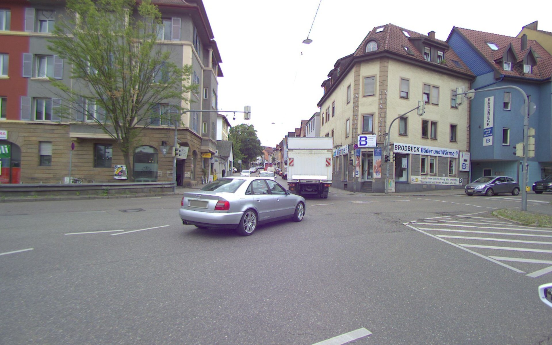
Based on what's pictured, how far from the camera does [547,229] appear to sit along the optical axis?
8.16m

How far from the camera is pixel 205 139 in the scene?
27792 mm

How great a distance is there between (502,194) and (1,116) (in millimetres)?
37423

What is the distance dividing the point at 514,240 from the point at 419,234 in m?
2.07

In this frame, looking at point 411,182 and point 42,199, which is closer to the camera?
point 42,199

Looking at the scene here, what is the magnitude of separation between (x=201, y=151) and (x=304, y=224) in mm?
22025

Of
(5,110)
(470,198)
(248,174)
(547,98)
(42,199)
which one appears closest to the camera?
(42,199)

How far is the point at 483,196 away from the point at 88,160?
28.5 meters

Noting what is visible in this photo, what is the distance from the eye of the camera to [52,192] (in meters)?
13.3

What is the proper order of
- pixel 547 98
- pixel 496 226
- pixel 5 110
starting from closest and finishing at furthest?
pixel 496 226
pixel 5 110
pixel 547 98

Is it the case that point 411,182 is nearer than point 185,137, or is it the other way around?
point 185,137

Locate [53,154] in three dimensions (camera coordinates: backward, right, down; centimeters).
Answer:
(-2191, -1740, -152)

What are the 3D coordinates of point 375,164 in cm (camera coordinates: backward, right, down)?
(-2446, 841, -82)

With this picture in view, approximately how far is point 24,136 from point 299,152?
21.7 m

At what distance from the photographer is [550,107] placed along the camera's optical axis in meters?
27.2

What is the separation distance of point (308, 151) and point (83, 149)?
18041mm

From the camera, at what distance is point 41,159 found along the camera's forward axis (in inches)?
876

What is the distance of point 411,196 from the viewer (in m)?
18.2

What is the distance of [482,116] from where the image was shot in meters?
27.6

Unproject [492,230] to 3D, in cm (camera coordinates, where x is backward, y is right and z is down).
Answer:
(-772, 585, 147)

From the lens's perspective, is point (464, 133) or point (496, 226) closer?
point (496, 226)

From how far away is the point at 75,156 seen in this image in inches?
868

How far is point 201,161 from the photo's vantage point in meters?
30.2
